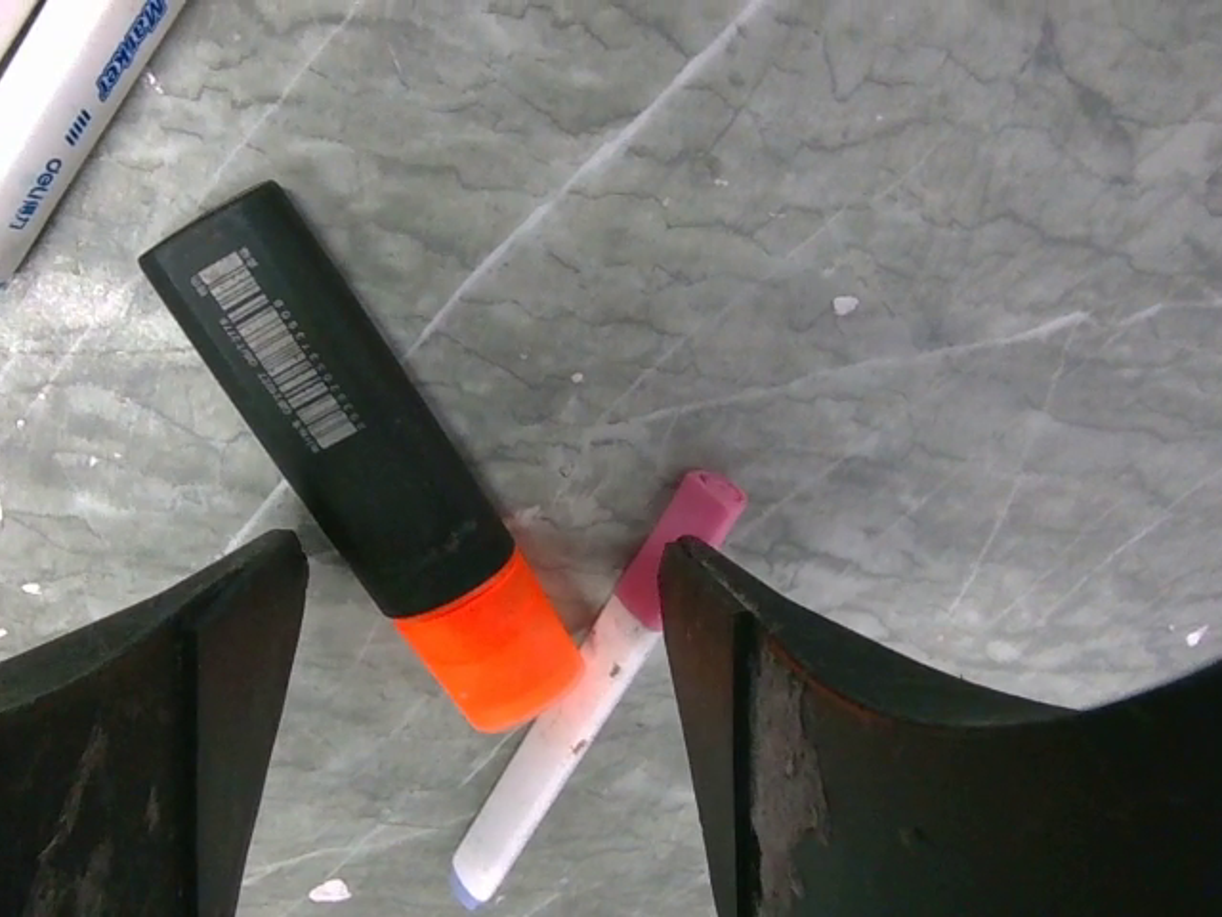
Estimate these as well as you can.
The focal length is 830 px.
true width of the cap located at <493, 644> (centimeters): 2.6
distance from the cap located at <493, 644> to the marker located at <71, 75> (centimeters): 10.9
